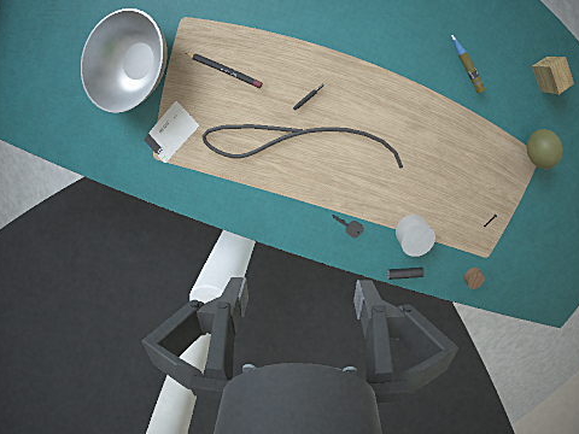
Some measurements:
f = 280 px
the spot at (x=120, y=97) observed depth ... 35cm
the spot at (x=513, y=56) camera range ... 30cm
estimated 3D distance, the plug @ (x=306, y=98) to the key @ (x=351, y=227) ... 21cm
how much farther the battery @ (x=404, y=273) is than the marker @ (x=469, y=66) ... 15cm
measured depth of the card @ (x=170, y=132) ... 39cm
